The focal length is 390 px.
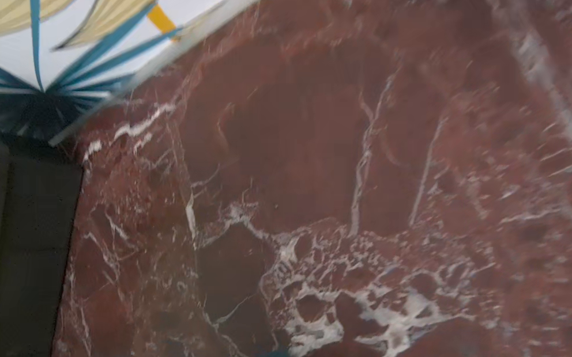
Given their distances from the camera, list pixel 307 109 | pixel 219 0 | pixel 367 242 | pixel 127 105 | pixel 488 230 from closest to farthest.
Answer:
pixel 488 230, pixel 367 242, pixel 307 109, pixel 219 0, pixel 127 105

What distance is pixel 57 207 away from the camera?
0.500m

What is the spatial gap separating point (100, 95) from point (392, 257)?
1.431ft

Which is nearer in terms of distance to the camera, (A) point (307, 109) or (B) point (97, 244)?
(A) point (307, 109)

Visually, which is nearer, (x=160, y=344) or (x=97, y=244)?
(x=160, y=344)

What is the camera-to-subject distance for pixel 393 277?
272 mm

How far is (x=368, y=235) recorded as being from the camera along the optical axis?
285 millimetres

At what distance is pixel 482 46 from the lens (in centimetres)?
26.1

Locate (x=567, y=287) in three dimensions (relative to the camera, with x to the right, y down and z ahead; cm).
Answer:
(14.7, 5.6, 22.3)

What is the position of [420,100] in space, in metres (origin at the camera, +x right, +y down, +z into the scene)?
(0.084, -0.044, 0.276)

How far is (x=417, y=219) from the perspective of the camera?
0.268 m

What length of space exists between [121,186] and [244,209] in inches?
8.03

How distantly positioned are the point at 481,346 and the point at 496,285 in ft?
0.117

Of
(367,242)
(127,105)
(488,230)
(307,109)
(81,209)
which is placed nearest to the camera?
(488,230)

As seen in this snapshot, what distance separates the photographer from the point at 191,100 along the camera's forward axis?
1.329 ft

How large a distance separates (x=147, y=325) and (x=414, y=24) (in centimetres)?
37.2

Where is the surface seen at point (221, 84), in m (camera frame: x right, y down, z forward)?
(-0.064, -0.081, 0.383)

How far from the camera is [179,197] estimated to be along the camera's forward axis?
0.402 m

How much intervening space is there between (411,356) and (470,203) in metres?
0.100

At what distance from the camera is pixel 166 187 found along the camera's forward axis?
41.6 cm

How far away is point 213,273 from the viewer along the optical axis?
0.366 m

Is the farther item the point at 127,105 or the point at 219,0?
the point at 127,105

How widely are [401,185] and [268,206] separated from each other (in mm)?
110
